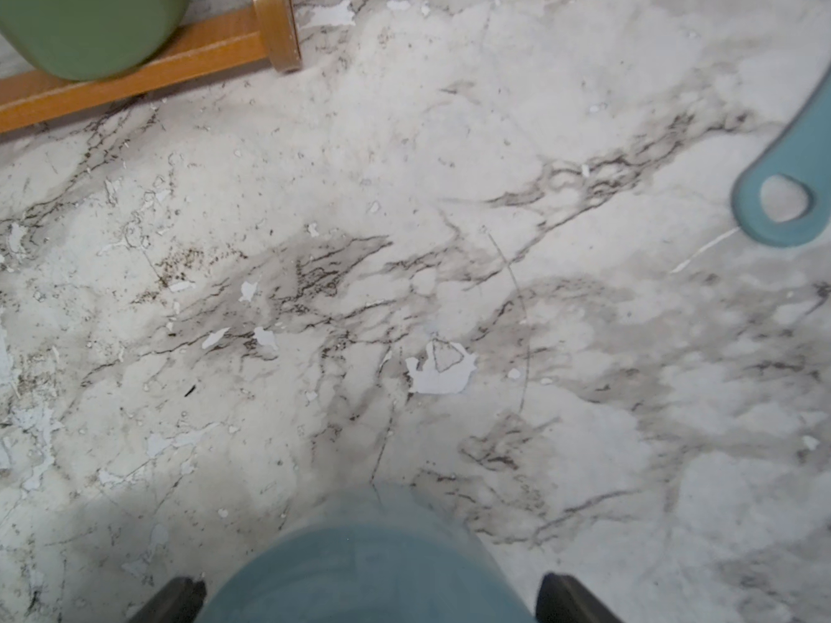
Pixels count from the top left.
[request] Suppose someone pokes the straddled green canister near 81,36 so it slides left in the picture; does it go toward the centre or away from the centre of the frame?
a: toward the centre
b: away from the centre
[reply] b
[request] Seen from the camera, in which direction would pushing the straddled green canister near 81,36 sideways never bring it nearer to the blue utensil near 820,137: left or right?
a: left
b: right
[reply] a
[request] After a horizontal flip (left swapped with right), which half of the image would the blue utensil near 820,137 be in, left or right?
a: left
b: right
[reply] a
